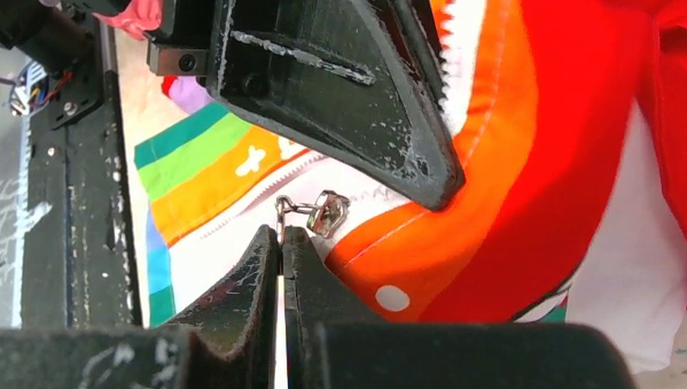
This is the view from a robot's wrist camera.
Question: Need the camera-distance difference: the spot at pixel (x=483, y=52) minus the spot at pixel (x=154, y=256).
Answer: About -280 mm.

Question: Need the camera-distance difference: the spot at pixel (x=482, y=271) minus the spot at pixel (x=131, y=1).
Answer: About -134 mm.

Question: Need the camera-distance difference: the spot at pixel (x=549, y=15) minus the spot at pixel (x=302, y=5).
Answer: About -40 mm.

